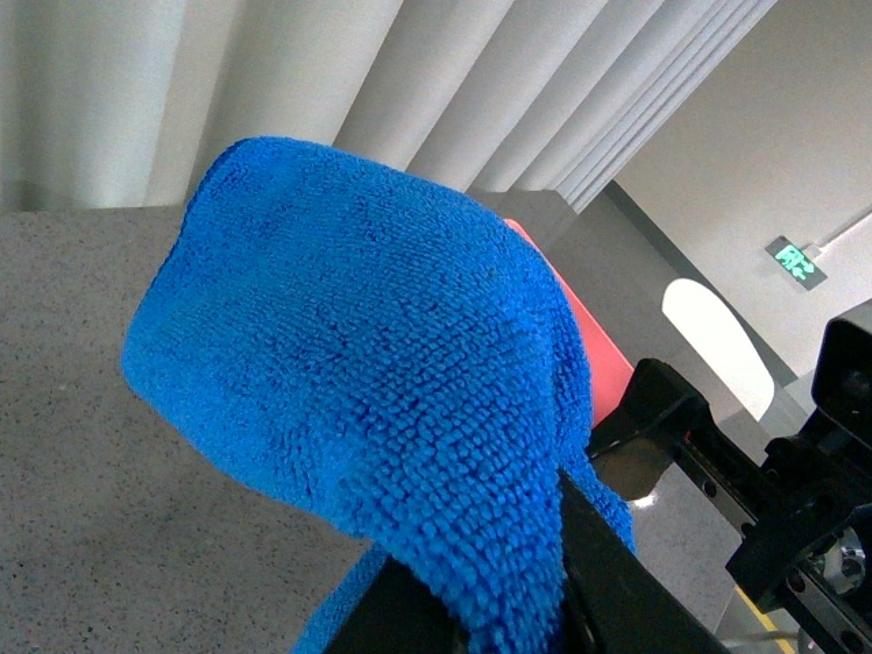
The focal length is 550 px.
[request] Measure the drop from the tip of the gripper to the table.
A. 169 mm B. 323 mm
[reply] B. 323 mm
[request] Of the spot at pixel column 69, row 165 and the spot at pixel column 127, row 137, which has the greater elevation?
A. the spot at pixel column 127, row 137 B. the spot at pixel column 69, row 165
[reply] A. the spot at pixel column 127, row 137
